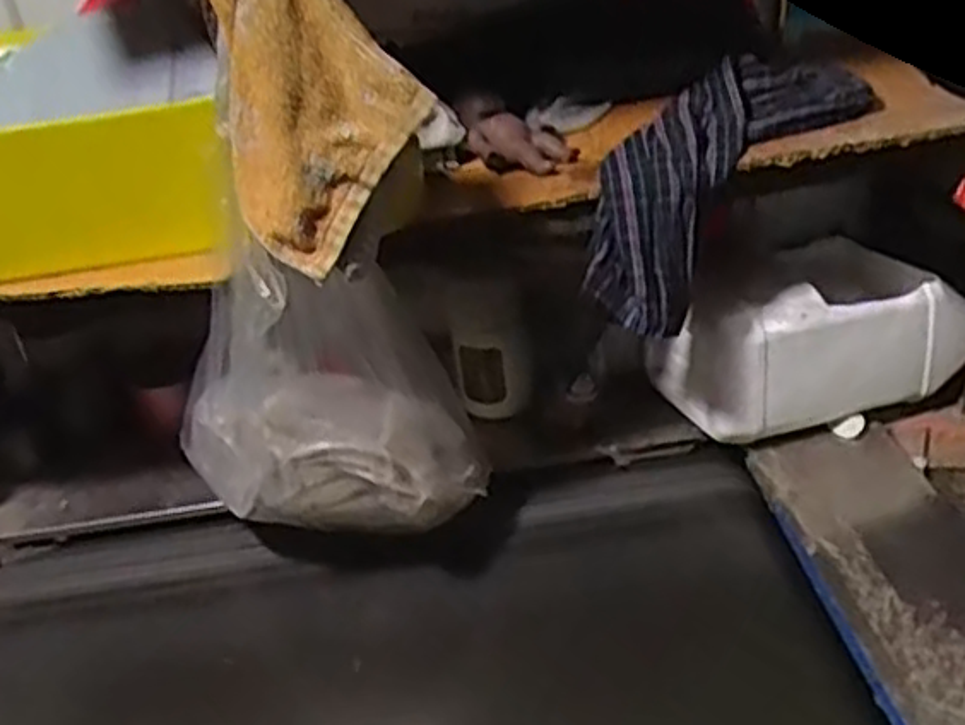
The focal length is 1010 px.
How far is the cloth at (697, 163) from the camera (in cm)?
81.6
